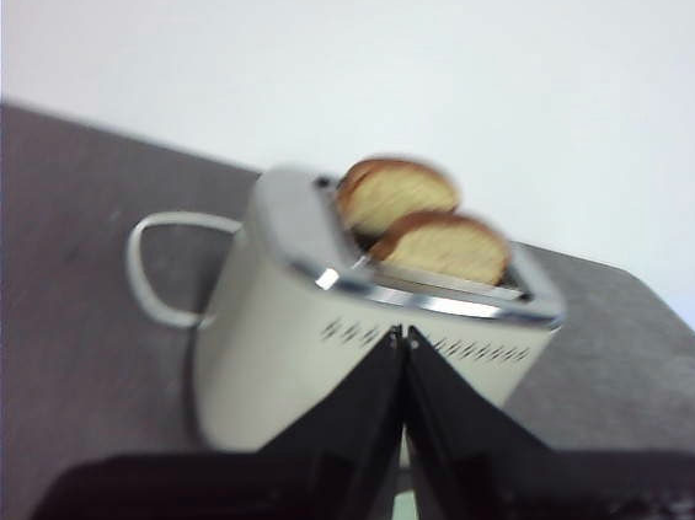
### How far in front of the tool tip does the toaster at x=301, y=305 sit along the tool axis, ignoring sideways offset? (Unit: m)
0.19

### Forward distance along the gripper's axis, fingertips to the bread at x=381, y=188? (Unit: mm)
300

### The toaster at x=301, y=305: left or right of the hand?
left

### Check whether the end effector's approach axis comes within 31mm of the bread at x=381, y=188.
no

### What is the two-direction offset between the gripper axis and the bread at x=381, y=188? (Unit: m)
0.02 left; 0.05 down

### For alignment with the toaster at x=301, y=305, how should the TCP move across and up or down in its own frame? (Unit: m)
0.06 left; 0.09 down

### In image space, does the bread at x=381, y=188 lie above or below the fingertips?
above

